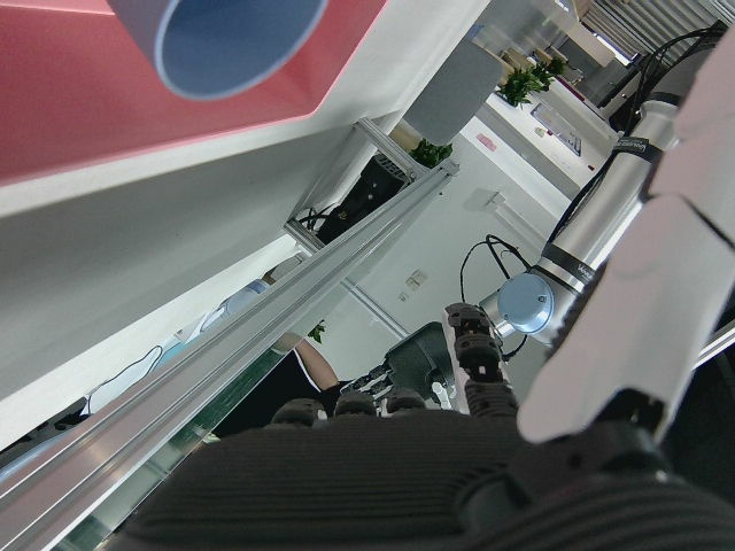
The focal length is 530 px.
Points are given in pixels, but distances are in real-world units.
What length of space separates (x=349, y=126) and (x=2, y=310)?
65.2 centimetres

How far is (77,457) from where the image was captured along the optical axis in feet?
0.954

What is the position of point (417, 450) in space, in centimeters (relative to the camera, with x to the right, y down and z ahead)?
(0.9, 3.3, 10.2)

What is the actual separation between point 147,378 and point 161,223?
291mm

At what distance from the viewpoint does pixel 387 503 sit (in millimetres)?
89

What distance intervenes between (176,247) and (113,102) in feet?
1.449

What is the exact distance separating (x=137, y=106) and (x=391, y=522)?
26.7 centimetres

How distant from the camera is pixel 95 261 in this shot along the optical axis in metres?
0.539

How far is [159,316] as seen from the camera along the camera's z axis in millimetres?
846

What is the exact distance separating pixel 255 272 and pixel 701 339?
1.158m

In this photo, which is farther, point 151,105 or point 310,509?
point 151,105

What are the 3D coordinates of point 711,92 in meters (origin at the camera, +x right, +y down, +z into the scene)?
(0.063, -0.034, 0.097)

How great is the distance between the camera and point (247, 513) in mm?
88

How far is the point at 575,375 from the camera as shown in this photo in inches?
3.55

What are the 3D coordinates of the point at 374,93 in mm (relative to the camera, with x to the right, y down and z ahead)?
(10, -328, 941)

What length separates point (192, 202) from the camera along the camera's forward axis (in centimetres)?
63.0

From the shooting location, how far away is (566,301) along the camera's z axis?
71.9 cm

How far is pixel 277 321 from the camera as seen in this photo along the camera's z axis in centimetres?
48.1

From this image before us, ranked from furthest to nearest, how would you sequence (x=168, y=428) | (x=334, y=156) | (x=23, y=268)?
1. (x=334, y=156)
2. (x=23, y=268)
3. (x=168, y=428)

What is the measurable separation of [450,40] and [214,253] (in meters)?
0.678

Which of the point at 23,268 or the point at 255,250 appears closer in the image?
the point at 23,268

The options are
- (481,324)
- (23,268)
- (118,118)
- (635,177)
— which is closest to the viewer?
(481,324)

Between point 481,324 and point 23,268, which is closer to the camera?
point 481,324
